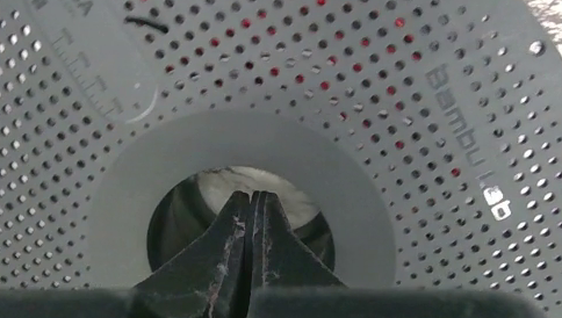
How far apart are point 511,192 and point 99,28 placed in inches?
4.47

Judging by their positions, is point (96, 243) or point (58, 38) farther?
point (96, 243)

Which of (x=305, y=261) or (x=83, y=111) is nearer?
(x=305, y=261)

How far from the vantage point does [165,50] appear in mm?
125

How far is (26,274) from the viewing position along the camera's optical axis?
153mm

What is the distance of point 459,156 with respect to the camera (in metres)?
0.129

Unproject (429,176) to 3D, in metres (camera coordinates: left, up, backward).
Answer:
(-0.039, -0.005, -0.131)

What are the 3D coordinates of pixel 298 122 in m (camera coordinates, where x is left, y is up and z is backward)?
(-0.005, 0.009, -0.129)

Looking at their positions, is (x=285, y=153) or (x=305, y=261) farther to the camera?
(x=285, y=153)

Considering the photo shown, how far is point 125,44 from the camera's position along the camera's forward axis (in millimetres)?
125

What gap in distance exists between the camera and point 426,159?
130mm

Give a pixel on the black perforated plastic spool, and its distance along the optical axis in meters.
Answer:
[307,29], 0.120 meters

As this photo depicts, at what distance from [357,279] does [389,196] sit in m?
0.028

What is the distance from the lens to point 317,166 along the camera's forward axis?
13.3cm

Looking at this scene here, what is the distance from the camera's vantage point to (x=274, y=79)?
4.94 inches

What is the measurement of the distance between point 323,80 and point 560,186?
6.7 centimetres

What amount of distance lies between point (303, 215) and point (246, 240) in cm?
10.8

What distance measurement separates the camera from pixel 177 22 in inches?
4.83
